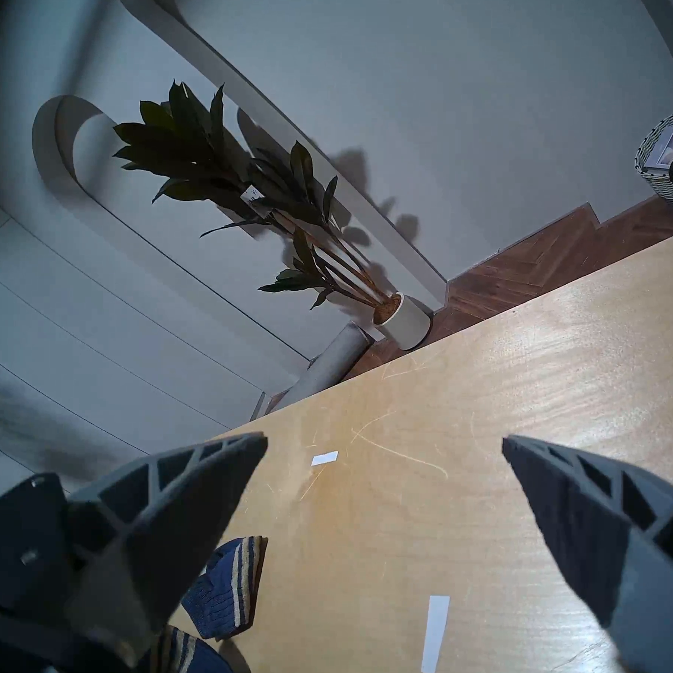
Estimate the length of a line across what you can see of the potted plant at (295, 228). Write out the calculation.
Real size: about 148.2 cm
Edges: (140, 102), (425, 335)
Size in the image = sqrt((425 - 140)^2 + (335 - 102)^2) = 368 px
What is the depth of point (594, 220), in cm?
143.0
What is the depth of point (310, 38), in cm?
125.5
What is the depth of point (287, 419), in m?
0.51
